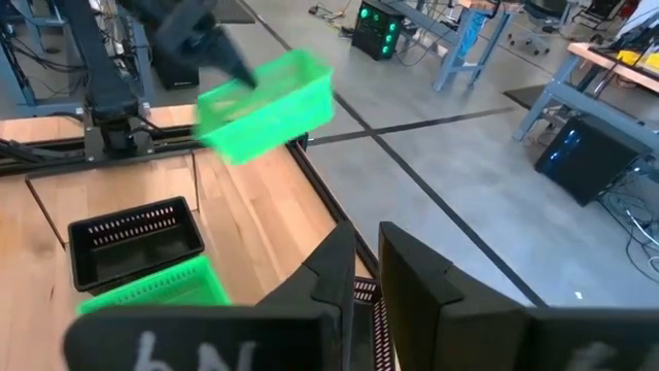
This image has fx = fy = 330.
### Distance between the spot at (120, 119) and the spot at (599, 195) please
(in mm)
3107 mm

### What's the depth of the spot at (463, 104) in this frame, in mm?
3430 mm

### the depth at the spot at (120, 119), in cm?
66.6 cm

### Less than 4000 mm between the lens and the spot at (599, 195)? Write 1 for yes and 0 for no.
1

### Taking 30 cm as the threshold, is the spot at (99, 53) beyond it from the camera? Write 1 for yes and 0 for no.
1

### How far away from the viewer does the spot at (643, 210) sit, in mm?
2625 mm

